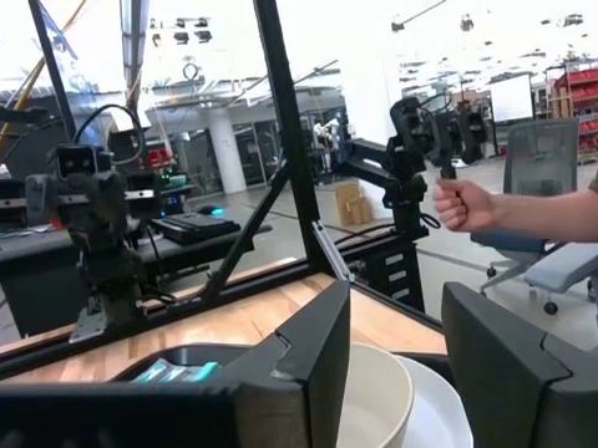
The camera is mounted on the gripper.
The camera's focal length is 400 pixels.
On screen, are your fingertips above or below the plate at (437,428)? above
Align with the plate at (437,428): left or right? right
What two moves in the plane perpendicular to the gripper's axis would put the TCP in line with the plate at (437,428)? right 0.056 metres; down 0.226 metres
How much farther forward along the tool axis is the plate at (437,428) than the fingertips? 0.169 metres
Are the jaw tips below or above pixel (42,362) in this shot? above
